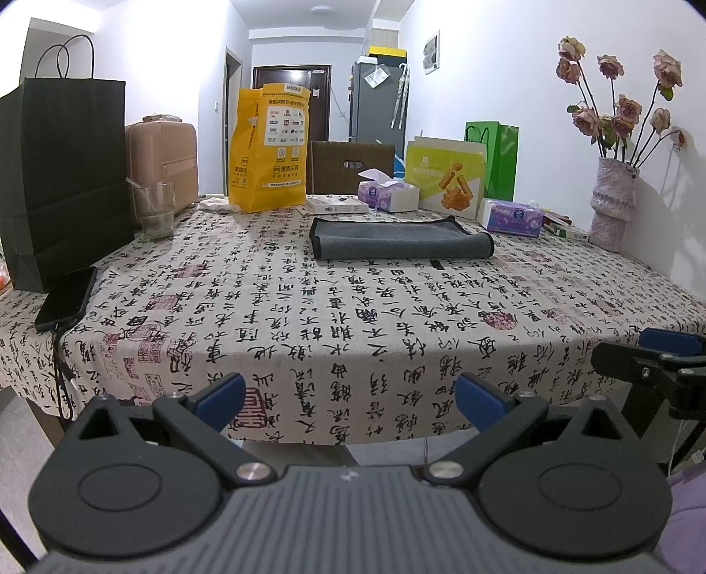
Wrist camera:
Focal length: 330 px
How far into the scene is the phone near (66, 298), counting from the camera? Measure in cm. 30.7 centimeters.
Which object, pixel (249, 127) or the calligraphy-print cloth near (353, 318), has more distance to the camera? Pixel (249, 127).
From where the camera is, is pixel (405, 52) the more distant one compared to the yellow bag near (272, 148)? Yes.
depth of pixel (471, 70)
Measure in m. 1.536 meters.
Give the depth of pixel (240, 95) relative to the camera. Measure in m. 0.643 meters.
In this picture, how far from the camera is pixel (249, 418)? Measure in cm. 28.7 centimeters.
